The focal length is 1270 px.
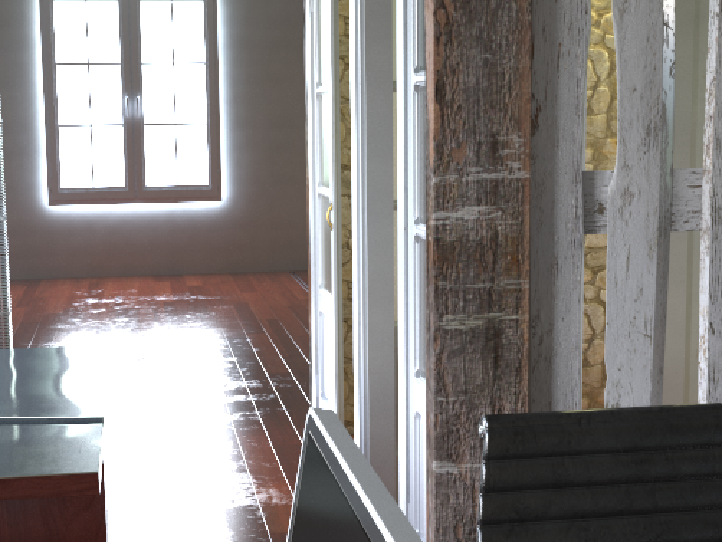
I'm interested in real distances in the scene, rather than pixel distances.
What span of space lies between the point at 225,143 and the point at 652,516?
10.1 m

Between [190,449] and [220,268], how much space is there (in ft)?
20.9

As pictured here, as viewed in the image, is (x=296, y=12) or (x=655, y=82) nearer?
(x=655, y=82)

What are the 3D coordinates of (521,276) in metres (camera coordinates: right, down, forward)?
(0.29, 0.01, 2.31)

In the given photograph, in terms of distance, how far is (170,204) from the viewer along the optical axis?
39.0ft

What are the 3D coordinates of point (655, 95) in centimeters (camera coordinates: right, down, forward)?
(54, -32, 236)

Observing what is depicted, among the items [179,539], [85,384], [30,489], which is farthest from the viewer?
[179,539]

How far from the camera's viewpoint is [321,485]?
1.16 m

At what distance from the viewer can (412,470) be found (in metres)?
3.83

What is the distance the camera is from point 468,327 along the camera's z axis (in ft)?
7.56

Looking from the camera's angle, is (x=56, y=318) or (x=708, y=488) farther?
(x=56, y=318)

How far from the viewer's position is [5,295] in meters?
5.29

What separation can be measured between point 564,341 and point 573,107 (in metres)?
0.43

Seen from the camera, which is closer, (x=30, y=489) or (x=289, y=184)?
(x=30, y=489)

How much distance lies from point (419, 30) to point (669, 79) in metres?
1.36

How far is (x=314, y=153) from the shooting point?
18.6 feet

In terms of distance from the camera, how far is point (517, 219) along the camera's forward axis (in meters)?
2.30

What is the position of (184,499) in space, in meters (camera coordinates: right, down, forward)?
(-0.69, 0.90, 4.99)

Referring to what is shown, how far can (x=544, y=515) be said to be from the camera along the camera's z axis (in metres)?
2.04

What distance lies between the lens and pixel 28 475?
3.02 m

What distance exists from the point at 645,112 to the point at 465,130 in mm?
356

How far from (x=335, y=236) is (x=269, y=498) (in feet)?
3.57

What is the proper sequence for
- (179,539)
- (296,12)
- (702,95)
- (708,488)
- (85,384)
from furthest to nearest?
(296,12)
(702,95)
(179,539)
(85,384)
(708,488)
